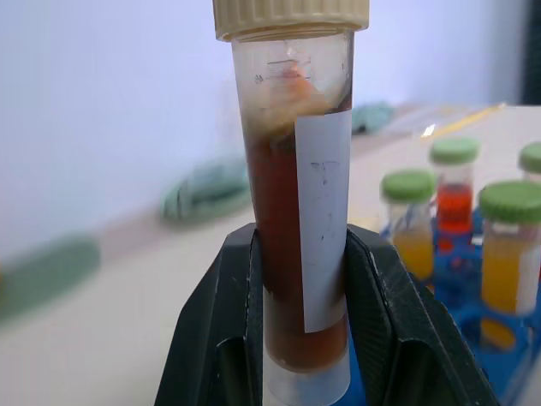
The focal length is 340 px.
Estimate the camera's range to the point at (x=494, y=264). around 7.6 inches
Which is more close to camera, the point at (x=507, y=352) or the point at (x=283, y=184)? the point at (x=283, y=184)
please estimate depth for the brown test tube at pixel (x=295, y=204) around 2.9 inches
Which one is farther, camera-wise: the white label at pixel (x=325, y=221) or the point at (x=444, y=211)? the point at (x=444, y=211)
